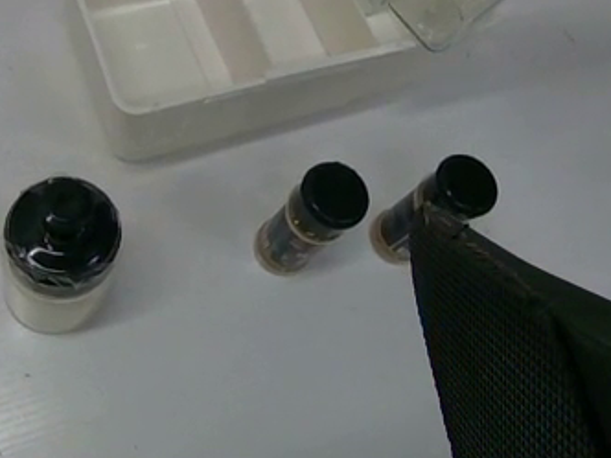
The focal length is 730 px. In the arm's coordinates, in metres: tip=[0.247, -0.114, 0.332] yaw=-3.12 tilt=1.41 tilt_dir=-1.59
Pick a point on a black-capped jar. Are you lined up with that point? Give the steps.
Black-capped jar: at (324, 206)
Where the gripper would land if it went straight down: (76, 423)
Offset right in the picture ≈ 0.118 m
Offset up in the picture ≈ 0.104 m
Picture right, in the arm's axes = (cos(yaw), sin(yaw)) = (cos(-3.12), sin(-3.12)) = (-1.000, -0.022)
Picture up, in the arm's axes = (-sin(yaw), cos(yaw)) = (0.022, -1.000)
Move = offset right × picture right + offset up × picture up = 0.118 × (-1.000, -0.022) + 0.104 × (0.022, -1.000) = (-0.116, -0.107) m
New position = tip + move = (0.247, -0.114) + (-0.116, -0.107) = (0.131, -0.221) m
Length of the move = √((-0.116)² + (-0.107)²) = 0.158 m
Lined up (within 0.02 m)? 0.158 ≥ 0.02, so no
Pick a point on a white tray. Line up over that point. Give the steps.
White tray: at (221, 28)
Where the gripper would land if it went straight down: (76, 423)
Offset right in the picture ≈ 0.077 m
Offset up in the picture ≈ 0.278 m
Picture right, in the arm's axes = (cos(yaw), sin(yaw)) = (cos(-3.12), sin(-3.12)) = (-1.000, -0.022)
Picture up, in the arm's axes = (-sin(yaw), cos(yaw)) = (0.022, -1.000)
Move = offset right × picture right + offset up × picture up = 0.077 × (-1.000, -0.022) + 0.278 × (0.022, -1.000) = (-0.071, -0.280) m
New position = tip + move = (0.247, -0.114) + (-0.071, -0.280) = (0.176, -0.394) m
Length of the move = √((-0.071)² + (-0.280)²) = 0.289 m
Lined up to begin with (within 0.02 m)? 0.289 ≥ 0.02, so no
